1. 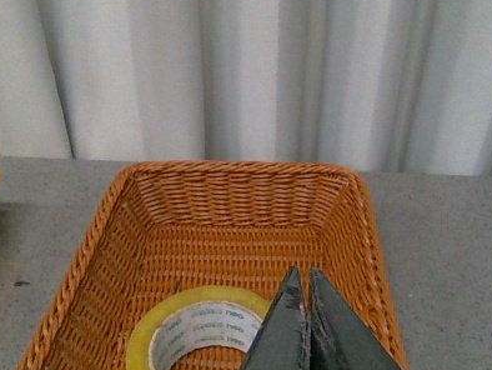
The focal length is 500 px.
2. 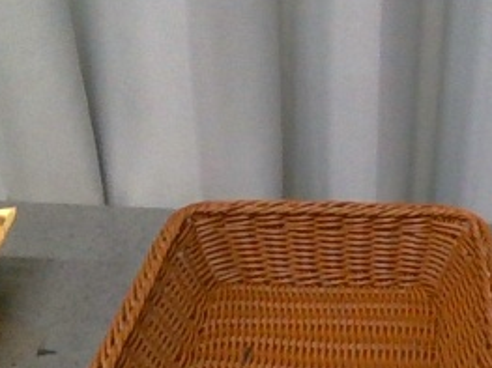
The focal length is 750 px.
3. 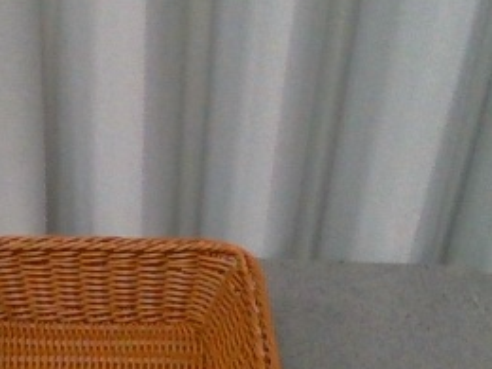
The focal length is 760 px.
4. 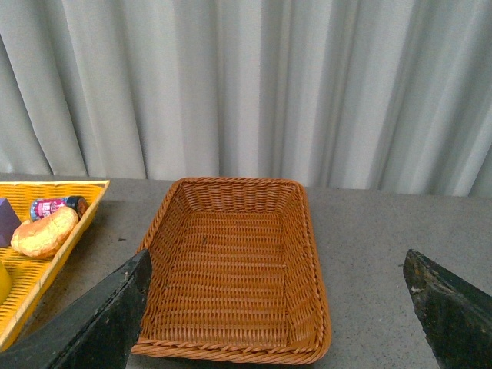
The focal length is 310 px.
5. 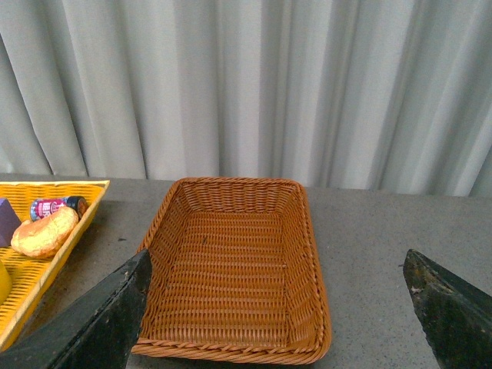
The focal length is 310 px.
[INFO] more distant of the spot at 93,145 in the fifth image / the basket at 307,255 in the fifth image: spot at 93,145 in the fifth image
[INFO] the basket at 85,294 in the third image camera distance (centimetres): 57.0
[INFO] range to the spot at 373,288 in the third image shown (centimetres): 69.0
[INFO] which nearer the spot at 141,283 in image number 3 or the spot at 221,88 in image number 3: spot at 141,283 in image number 3
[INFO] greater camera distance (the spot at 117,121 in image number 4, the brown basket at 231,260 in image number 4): spot at 117,121 in image number 4
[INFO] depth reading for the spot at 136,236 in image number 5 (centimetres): 54.5
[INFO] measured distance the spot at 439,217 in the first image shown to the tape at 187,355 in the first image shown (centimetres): 32.0
